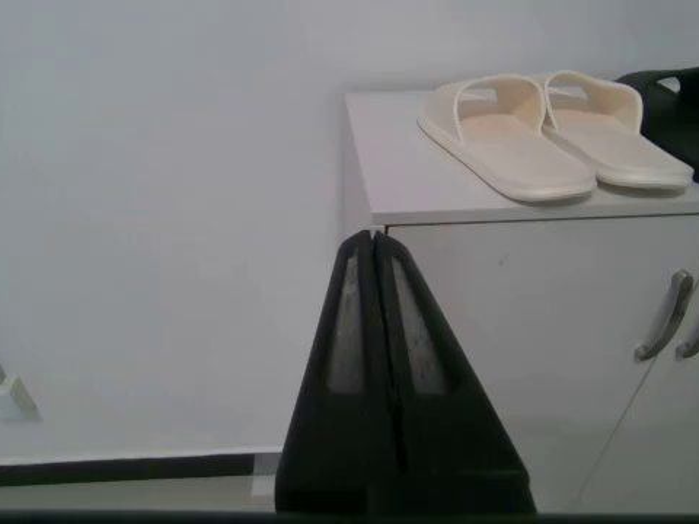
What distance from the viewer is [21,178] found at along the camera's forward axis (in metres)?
0.453

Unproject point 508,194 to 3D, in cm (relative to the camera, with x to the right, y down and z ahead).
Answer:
(8.7, -3.7, 26.2)

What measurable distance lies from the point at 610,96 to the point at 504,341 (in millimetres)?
185

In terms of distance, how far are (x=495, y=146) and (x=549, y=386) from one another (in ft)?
0.592

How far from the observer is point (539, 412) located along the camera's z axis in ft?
1.214

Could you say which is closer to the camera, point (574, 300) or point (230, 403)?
point (574, 300)

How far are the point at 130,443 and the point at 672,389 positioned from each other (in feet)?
2.216

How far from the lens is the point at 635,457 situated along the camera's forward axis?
424mm

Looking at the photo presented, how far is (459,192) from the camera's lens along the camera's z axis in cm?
26.9

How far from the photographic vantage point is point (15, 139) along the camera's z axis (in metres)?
0.433

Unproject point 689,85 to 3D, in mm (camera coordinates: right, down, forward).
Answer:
(245, -128, 349)

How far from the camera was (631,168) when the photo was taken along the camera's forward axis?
0.267 meters

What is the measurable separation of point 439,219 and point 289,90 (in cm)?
25.1

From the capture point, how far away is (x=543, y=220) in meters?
0.265

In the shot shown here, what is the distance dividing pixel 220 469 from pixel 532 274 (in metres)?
0.621

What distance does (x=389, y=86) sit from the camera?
1.470ft

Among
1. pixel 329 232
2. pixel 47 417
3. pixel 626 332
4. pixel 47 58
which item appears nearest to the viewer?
pixel 626 332

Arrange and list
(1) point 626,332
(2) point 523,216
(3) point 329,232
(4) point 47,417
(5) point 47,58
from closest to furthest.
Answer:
1. (2) point 523,216
2. (1) point 626,332
3. (5) point 47,58
4. (3) point 329,232
5. (4) point 47,417

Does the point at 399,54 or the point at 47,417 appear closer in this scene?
the point at 399,54

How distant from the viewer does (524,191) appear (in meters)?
0.255

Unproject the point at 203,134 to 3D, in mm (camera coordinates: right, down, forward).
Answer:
(-141, -122, 450)

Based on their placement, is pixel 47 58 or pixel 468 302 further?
pixel 47 58

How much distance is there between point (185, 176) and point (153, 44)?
12.3cm
